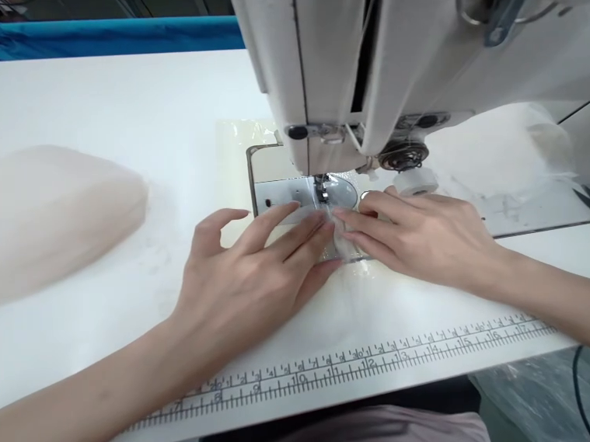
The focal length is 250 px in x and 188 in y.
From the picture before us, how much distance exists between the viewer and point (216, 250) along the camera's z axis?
0.177 metres

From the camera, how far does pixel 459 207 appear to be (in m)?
0.165

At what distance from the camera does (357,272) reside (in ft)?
0.682

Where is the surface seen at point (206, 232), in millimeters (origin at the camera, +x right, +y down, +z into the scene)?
(-55, 9, 171)

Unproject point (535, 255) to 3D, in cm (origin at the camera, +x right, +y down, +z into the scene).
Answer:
(21.4, 4.1, 19.2)

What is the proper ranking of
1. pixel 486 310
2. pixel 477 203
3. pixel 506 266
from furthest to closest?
1. pixel 477 203
2. pixel 486 310
3. pixel 506 266

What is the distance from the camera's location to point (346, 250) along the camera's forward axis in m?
0.215

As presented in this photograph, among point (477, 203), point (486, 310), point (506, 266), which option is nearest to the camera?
point (506, 266)

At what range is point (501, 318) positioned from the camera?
0.182 meters

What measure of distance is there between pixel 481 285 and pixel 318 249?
4.87 inches

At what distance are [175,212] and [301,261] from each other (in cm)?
14.8

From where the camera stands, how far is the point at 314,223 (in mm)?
220

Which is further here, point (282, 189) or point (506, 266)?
point (282, 189)

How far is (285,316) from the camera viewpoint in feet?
0.572

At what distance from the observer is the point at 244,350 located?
0.556 feet

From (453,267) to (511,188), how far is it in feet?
0.519

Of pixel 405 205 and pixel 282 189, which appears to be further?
pixel 282 189

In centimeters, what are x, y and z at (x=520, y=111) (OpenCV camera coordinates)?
(27.0, -17.5, 25.1)

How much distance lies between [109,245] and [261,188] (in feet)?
0.452

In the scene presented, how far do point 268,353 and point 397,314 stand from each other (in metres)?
0.105

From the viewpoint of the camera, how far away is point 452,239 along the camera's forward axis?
6.11 inches

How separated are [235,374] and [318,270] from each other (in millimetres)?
111
